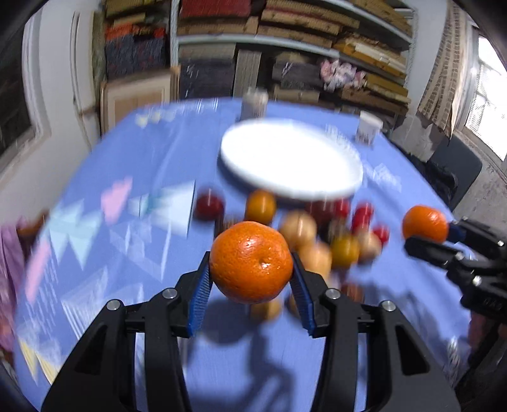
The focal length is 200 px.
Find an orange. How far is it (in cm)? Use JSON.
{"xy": [250, 259], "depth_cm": 9.1}
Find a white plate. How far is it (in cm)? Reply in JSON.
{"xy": [291, 159], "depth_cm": 35.2}
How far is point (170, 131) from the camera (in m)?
0.42
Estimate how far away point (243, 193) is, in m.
0.28
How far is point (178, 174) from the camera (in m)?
0.31
